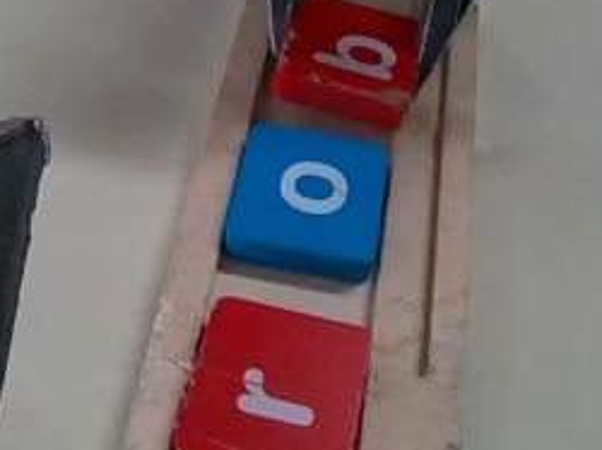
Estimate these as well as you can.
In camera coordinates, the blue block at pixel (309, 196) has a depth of 19.8 centimeters.
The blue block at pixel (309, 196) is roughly 3.1 centimeters across.
